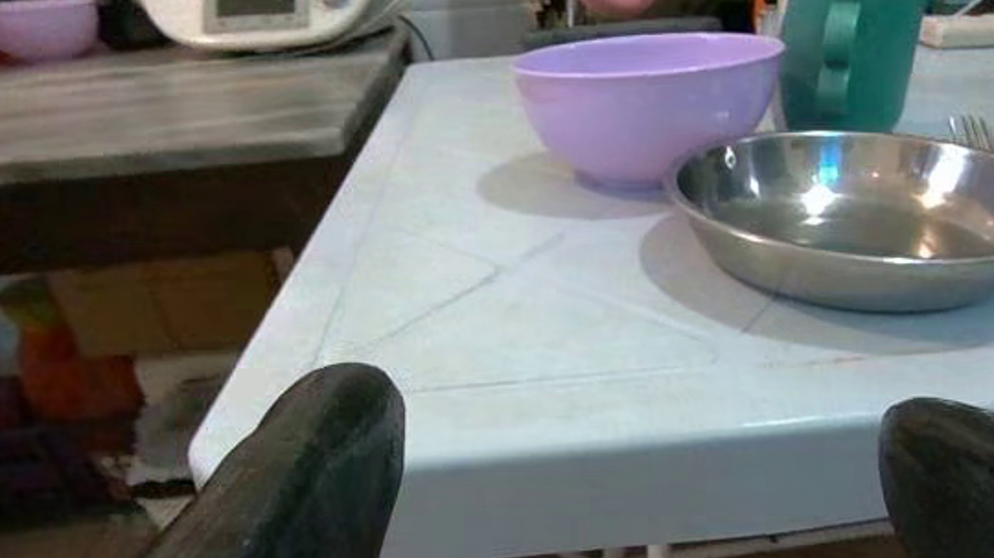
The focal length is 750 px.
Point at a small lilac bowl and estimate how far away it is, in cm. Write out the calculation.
Position in the image: (619, 105)
Endpoints: (528, 118), (769, 104)
Size in pixels = sqrt((769 - 528)**2 + (118 - 104)**2) = 241 px
Real size ~ 12.0 cm
Depth = focal length * real size / size in pixels = 750 * 12.0 / 241 = 37.3 cm
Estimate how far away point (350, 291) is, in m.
0.310
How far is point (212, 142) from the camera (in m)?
0.547
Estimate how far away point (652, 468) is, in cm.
21.7
